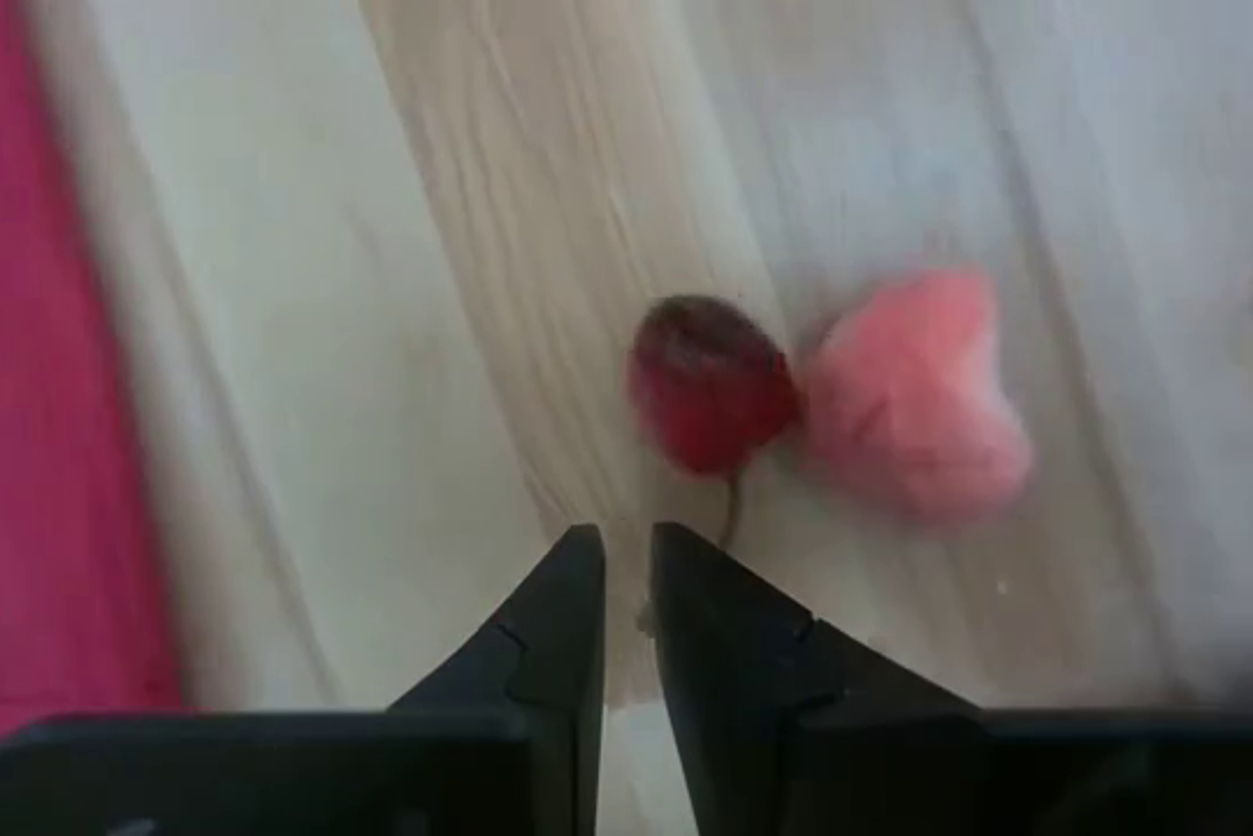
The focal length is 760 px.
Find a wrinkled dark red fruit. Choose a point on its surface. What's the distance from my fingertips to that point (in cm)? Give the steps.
Where the fingertips would meet: at (626, 549), depth ≈ 10.9 cm
Wrinkled dark red fruit: at (715, 395), depth ≈ 9.7 cm
Forward = object depth - fingertip depth = 9.7 - 10.9 = -1.2 cm
Right of the fingertips ≈ 1.0 cm
Down from the fingertips ≈ -2.2 cm
Straight-line distance = sqrt(forward^2 + right^2 + down^2) = sqrt((-1.2)^2 + 1.0^2 + (-2.2)^2) = 2.7 cm
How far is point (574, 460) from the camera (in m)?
0.115
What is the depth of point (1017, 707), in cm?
10.6
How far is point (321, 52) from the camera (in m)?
0.115
